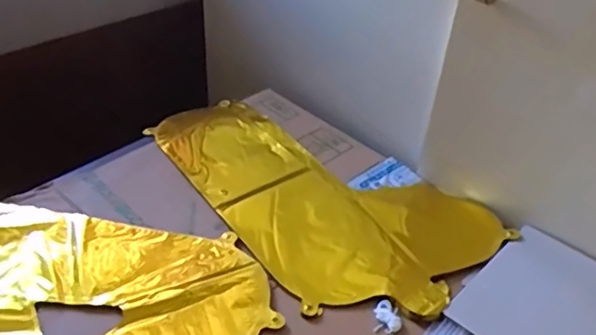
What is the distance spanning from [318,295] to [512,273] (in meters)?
0.191

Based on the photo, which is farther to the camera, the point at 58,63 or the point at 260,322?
the point at 58,63

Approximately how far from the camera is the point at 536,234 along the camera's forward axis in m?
0.602

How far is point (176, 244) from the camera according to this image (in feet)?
1.854

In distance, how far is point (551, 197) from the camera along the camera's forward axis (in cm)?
64.2

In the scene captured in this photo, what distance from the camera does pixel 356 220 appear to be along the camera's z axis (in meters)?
0.603

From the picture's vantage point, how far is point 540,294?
543 millimetres

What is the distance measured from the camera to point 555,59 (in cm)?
60.7

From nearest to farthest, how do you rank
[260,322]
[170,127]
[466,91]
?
[260,322]
[466,91]
[170,127]

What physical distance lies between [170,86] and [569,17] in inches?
33.43

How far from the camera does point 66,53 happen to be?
103.5 cm

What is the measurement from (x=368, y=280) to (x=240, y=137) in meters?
0.265

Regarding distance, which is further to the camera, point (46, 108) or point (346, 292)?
point (46, 108)

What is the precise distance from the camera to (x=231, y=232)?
1.891 feet

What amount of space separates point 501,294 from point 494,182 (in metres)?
0.154

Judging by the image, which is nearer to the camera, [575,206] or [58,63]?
[575,206]

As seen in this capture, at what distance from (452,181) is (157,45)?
0.702 meters

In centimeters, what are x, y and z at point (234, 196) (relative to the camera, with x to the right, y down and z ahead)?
(-7.0, 3.2, 63.0)

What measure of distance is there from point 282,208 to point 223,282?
118mm

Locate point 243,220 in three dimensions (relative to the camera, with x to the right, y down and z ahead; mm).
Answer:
(-57, 55, 597)

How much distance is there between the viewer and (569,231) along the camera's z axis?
2.094 ft

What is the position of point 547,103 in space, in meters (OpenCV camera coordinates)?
(0.269, -0.069, 0.622)

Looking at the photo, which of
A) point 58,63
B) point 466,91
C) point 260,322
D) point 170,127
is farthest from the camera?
point 58,63
